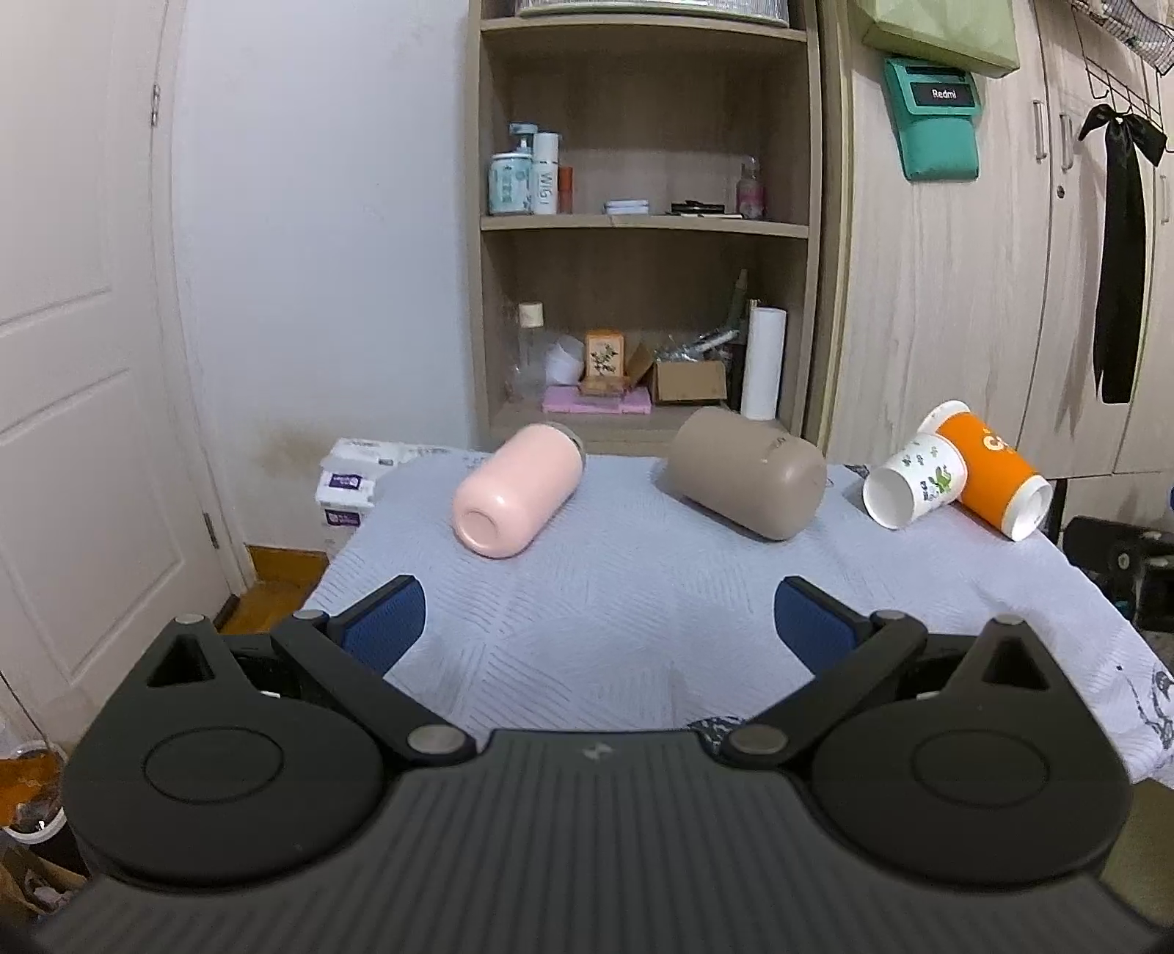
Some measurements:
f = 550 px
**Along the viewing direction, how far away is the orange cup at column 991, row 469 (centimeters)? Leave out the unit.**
38

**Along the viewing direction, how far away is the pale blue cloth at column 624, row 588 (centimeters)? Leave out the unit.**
33

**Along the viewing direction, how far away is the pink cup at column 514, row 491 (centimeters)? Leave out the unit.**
35

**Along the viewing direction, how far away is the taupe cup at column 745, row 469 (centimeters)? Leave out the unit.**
37

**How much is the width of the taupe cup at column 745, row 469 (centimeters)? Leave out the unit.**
8

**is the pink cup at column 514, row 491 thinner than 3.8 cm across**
No

